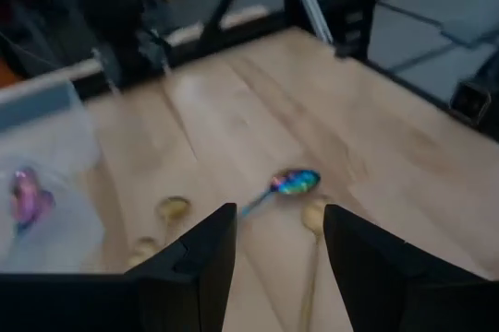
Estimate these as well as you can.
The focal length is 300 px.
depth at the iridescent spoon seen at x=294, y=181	35.3cm
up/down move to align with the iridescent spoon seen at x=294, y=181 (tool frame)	down by 7.9cm
